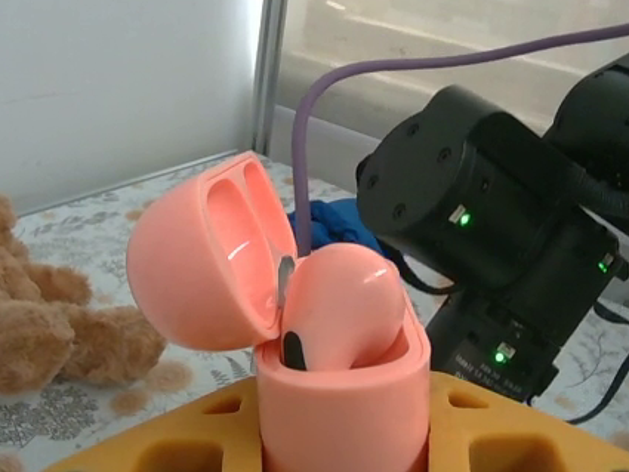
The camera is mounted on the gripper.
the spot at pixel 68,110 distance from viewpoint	767 millimetres.
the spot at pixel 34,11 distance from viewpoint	675 millimetres.
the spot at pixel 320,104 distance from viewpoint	1036 millimetres.
